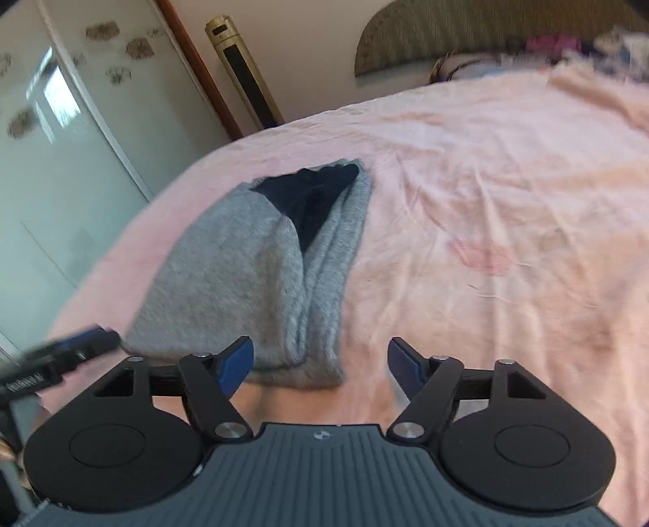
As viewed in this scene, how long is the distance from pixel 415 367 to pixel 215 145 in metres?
1.58

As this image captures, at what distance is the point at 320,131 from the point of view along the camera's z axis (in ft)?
1.78

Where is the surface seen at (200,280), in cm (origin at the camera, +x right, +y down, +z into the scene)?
(-10.4, 0.6, 24.9)

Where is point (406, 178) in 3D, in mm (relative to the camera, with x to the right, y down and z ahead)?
(91, -100, 301)

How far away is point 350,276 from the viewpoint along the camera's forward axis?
0.743 ft

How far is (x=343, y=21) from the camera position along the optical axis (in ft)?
3.27

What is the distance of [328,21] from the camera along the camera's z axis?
1006 millimetres

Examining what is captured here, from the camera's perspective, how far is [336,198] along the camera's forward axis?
0.26 meters

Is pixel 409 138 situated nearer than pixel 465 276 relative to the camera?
No

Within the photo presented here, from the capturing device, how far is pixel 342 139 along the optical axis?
468 mm

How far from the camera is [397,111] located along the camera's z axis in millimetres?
486

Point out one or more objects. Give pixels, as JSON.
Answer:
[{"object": "glass sliding door", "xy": [52, 161]}]

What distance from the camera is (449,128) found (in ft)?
1.17

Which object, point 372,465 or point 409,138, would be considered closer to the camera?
point 372,465

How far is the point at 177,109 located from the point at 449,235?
1.42 m

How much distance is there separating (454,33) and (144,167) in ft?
4.57

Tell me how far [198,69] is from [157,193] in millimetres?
791

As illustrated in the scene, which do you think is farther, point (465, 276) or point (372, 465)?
point (465, 276)
